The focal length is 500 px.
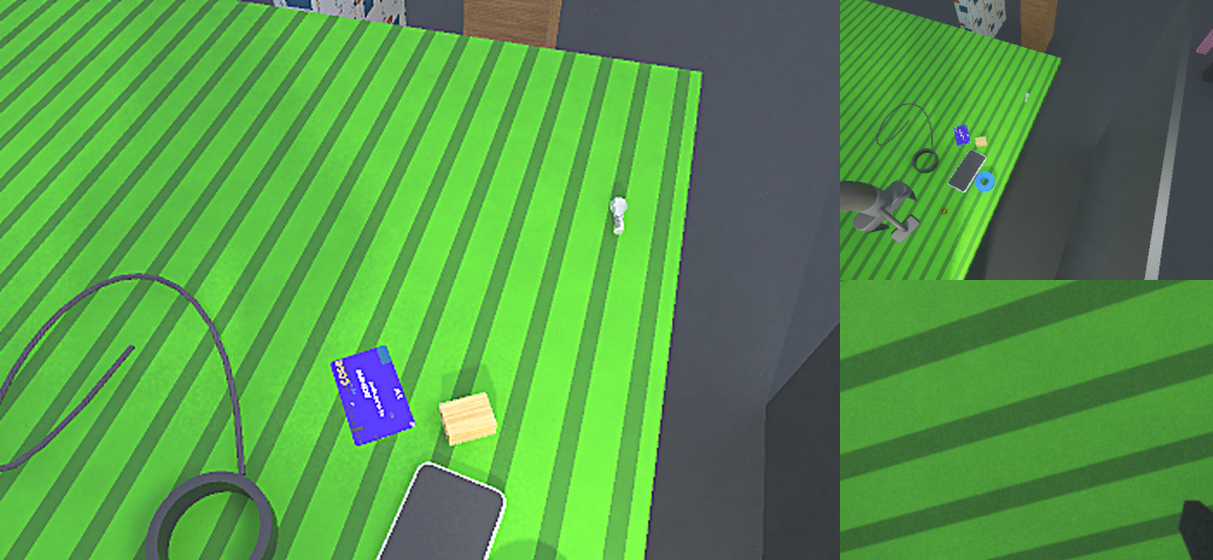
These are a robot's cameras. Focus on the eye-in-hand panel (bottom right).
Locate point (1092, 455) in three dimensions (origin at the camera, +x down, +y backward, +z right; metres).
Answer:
(0.019, -0.268, 0.035)

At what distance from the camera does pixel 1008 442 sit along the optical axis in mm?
261

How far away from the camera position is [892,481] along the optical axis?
0.882 ft

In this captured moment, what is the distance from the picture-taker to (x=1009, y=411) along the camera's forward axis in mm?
253

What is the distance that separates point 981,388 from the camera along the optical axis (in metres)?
0.246

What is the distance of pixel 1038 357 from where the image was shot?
0.787ft

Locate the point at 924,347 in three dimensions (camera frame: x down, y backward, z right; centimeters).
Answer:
(-3.4, -23.4, -4.8)

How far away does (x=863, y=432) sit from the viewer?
25.3cm

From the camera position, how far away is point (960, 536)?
0.952 feet

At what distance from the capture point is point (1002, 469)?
0.269 meters

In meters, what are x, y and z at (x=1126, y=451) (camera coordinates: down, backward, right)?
(0.017, -0.268, 0.053)

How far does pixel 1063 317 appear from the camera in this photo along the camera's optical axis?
0.231 meters
